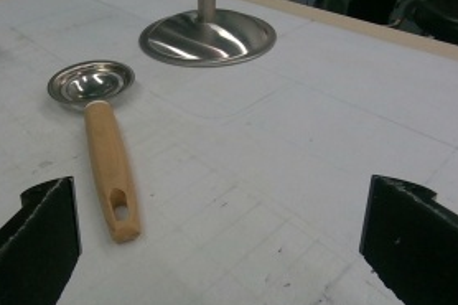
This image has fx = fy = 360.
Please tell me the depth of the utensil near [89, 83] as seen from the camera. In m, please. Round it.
0.31 m.
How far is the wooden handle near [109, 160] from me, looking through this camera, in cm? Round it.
22 cm.
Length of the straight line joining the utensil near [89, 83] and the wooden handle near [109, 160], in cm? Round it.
12 cm.
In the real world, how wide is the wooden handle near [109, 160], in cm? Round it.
2 cm.
